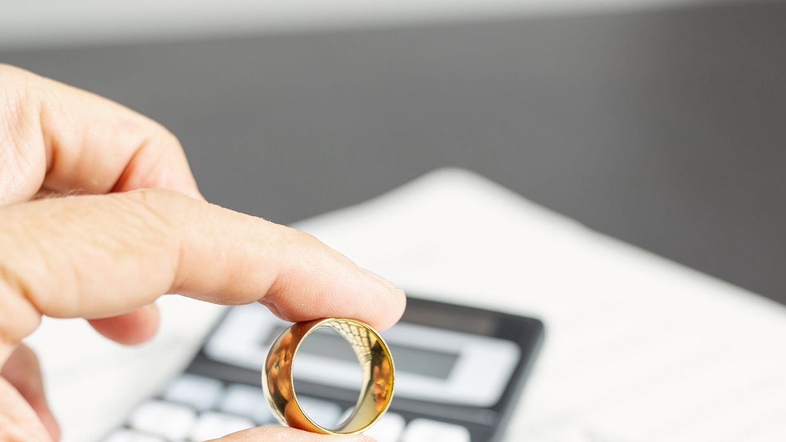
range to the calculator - 28.3 cm
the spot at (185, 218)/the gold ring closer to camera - the spot at (185, 218)
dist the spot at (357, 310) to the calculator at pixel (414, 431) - 4.9 cm
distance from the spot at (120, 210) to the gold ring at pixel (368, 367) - 6.0 cm
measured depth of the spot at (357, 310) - 24.0 cm
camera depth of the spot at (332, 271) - 23.5 cm
